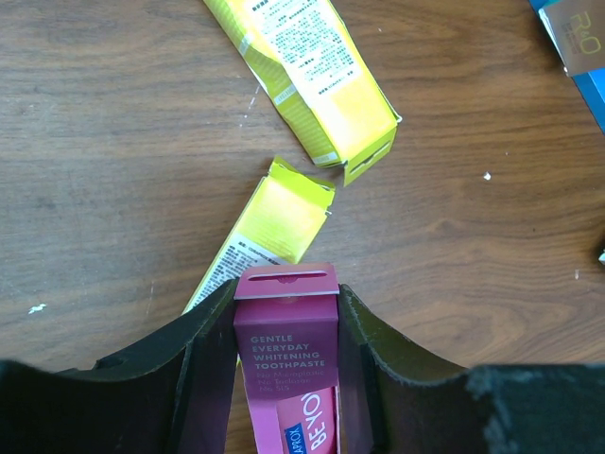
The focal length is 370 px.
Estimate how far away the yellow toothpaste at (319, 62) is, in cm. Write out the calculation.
Actual span: about 4.9 cm
Endpoints: (269, 96), (352, 41)
Span in pixels = sqrt((352 - 269)^2 + (96 - 41)^2) = 100 px
Distance = focal length * actual span / span in pixels = 370 * 4.9 / 100 = 18.1 cm
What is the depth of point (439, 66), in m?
0.222
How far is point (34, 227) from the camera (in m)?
0.180
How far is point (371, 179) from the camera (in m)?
0.224
